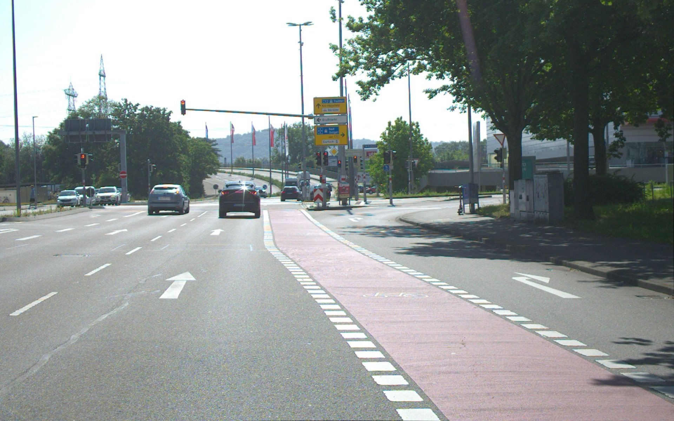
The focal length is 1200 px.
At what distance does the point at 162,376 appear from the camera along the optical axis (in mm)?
9648

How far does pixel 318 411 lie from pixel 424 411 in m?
0.72

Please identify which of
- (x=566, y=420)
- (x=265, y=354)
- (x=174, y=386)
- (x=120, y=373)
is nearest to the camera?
(x=566, y=420)

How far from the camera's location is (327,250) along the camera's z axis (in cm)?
2731

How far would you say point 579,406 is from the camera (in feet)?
27.5

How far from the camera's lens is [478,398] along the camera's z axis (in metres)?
8.60

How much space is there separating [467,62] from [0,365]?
31.1 m

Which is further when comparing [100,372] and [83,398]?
[100,372]

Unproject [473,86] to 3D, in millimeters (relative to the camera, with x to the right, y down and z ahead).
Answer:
(4611, -3944, 39885)

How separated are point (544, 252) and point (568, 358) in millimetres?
15001

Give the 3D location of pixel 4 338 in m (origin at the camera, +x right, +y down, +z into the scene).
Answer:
(-3.24, 1.29, 11.82)

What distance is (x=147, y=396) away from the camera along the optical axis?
8.59 m

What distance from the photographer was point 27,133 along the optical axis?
50.8 m

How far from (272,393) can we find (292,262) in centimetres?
1396

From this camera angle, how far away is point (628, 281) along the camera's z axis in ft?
63.2

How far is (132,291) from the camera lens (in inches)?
666

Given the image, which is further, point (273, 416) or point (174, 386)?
point (174, 386)

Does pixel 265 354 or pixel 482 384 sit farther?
pixel 265 354

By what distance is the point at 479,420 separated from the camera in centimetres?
789

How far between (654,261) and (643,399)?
1396 cm

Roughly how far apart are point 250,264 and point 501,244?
9481 millimetres

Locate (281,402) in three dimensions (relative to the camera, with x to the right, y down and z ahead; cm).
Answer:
(-38, 138, 851)

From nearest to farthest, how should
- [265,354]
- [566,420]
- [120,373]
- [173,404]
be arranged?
[566,420], [173,404], [120,373], [265,354]
